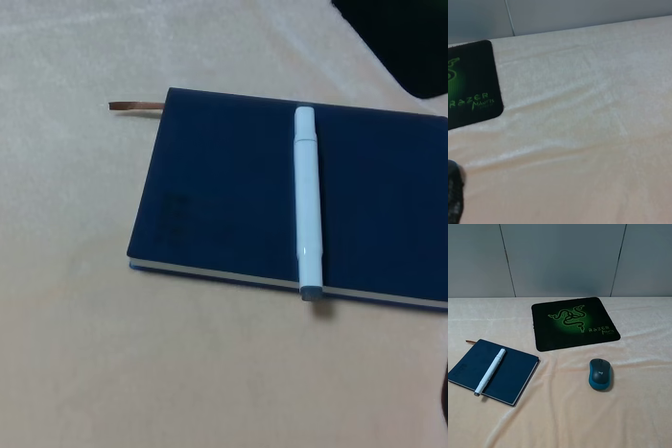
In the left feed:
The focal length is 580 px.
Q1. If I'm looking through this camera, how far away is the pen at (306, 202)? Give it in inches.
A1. Approx. 14.8 inches.

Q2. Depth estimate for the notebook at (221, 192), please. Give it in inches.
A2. Approx. 15.5 inches.

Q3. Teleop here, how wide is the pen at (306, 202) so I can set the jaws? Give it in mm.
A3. Approx. 16 millimeters.

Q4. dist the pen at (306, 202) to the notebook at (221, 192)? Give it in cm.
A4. Approx. 5.7 centimeters.

